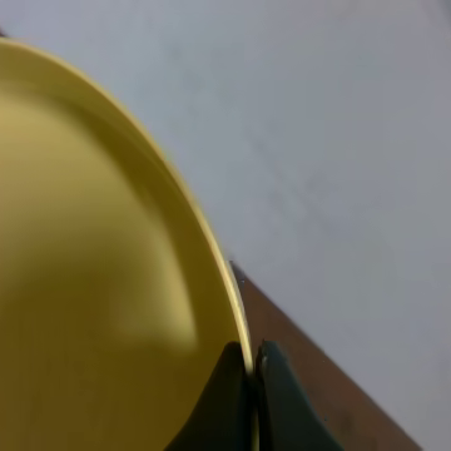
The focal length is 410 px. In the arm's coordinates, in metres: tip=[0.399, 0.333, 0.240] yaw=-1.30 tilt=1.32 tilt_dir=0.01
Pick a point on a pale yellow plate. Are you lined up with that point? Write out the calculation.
Pale yellow plate: at (6, 264)
Going straight down, the gripper lands at: (146, 412)
Error right in the image ≈ -0.046 m
Error up in the image ≈ 0.039 m
Image right, in the arm's axes = (cos(yaw), sin(yaw)) = (cos(-1.30), sin(-1.30)) = (0.267, -0.964)
Image up, in the arm's axes = (-sin(yaw), cos(yaw)) = (0.964, 0.267)
Move = error right × image right + error up × image up = -0.046 × (0.267, -0.964) + 0.039 × (0.964, 0.267) = (0.025, 0.055) m
New position = tip + move = (0.399, 0.333) + (0.025, 0.055) = (0.424, 0.388) m
Length of the move = √(0.025² + 0.055²) = 0.060 m
Lined up (within 0.02 m)? 0.060 ≥ 0.02, so no
